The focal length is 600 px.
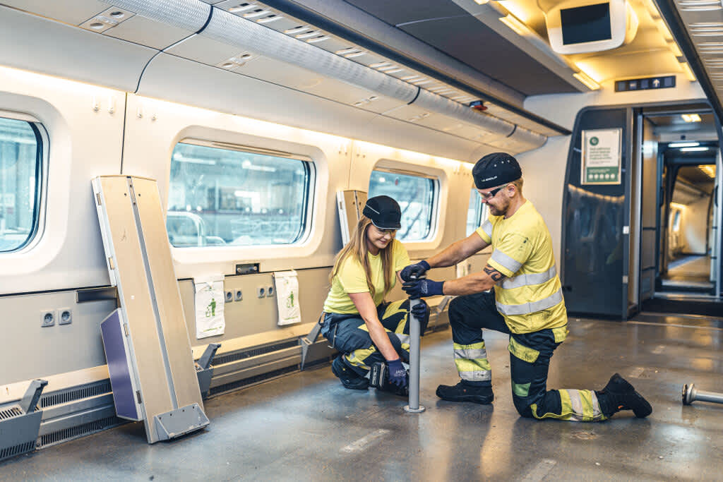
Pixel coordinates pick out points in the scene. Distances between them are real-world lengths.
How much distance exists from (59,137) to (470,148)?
538cm

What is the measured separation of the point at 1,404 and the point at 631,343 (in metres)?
5.99

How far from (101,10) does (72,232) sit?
1.43 m

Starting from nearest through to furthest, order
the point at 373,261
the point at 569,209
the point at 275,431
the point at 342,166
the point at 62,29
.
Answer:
the point at 62,29, the point at 275,431, the point at 373,261, the point at 342,166, the point at 569,209

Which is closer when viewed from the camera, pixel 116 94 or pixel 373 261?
pixel 116 94

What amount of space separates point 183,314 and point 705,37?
375 centimetres

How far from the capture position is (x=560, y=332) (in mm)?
3861

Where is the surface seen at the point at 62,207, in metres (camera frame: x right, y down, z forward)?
(-1.84, -0.21, 3.70)

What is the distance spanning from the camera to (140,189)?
3.96 metres

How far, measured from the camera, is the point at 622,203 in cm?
841

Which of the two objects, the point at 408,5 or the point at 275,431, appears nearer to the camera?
the point at 275,431

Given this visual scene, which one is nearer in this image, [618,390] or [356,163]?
[618,390]

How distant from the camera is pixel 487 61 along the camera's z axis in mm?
6688

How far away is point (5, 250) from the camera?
3.62 metres

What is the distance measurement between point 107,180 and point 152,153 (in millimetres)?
445

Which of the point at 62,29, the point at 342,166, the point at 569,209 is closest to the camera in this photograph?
the point at 62,29

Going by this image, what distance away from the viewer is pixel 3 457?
10.4 feet

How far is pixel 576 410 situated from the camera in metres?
3.85

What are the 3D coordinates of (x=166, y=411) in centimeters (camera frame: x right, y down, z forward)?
(-118, 103, 363)

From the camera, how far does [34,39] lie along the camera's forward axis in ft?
10.3

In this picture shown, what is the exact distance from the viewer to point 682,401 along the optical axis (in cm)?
433

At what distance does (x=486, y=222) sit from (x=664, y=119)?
665cm

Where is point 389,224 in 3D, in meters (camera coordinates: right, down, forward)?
(0.19, -0.11, 4.18)
